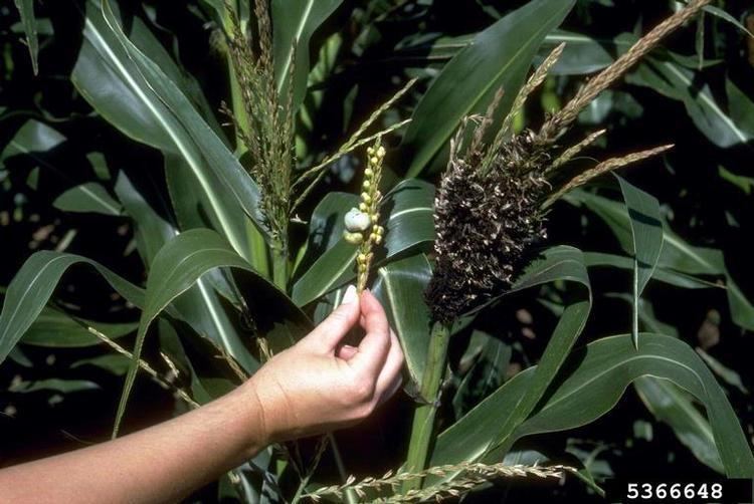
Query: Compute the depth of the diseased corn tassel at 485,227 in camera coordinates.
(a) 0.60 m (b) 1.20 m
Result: (b) 1.20 m
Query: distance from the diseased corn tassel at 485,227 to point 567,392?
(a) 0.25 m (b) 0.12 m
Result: (a) 0.25 m
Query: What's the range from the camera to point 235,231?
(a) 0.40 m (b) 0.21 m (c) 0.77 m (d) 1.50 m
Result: (d) 1.50 m
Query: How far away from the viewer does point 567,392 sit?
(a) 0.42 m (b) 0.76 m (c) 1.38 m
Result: (c) 1.38 m
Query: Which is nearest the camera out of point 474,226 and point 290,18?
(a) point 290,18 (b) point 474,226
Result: (b) point 474,226
